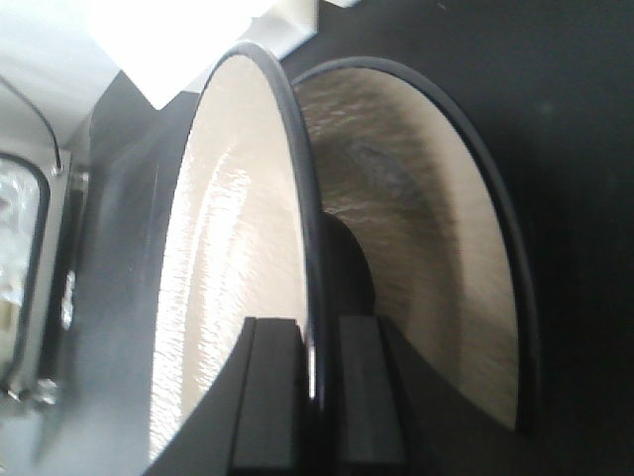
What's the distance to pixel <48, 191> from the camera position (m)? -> 0.830
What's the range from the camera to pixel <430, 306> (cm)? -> 17.4
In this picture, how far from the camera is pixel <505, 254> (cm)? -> 14.3
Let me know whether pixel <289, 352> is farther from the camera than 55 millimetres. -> Yes
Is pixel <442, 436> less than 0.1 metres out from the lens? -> Yes
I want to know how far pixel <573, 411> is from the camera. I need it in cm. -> 15.9
